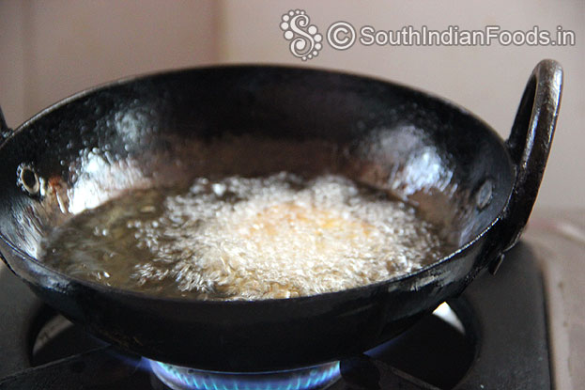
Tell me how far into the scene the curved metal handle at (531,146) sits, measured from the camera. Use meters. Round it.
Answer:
0.44
